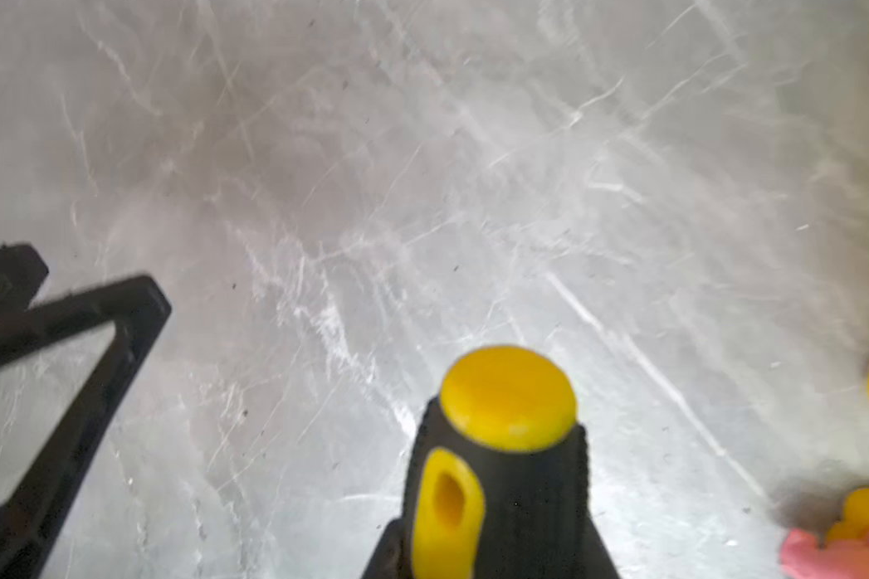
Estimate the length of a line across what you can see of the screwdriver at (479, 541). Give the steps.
Actual size ≈ 2.3 cm
Edges: (406, 541), (580, 541)
Apparent size = 580 - 406 = 174 px
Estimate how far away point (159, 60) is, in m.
0.311
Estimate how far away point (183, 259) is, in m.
0.304
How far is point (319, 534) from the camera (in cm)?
27.8
